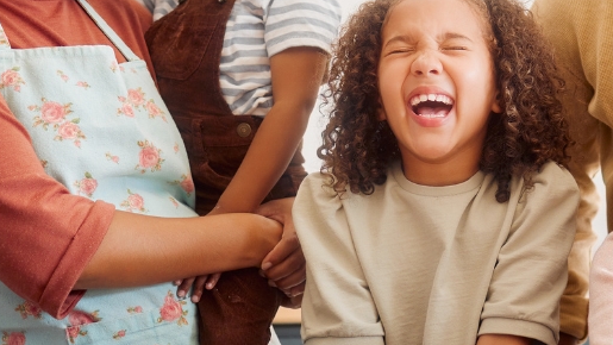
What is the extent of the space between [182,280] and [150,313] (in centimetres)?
6

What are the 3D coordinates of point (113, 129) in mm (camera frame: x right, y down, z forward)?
(-219, -51, 1333)

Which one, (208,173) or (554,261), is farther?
(208,173)

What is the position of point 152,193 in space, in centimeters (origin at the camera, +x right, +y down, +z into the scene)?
(-18, 2, 136)

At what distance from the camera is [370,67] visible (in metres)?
1.44

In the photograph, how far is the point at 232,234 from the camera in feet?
4.33

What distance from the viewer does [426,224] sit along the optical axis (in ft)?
4.38

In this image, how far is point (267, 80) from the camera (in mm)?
1581

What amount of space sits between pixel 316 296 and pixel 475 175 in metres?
0.24

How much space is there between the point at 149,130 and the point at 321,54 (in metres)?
0.32

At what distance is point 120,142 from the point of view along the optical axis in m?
1.33

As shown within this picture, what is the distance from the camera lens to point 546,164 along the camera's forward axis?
1362 millimetres

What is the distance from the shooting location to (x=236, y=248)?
1.32m

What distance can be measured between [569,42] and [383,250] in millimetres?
452

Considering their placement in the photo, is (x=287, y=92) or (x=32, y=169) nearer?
(x=32, y=169)

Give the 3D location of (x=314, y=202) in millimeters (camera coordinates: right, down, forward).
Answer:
(11, 36, 1376)

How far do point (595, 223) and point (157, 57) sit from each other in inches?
57.2

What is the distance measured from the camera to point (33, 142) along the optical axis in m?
1.29

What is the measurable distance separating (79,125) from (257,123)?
0.30 meters

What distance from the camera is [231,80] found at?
1567 millimetres
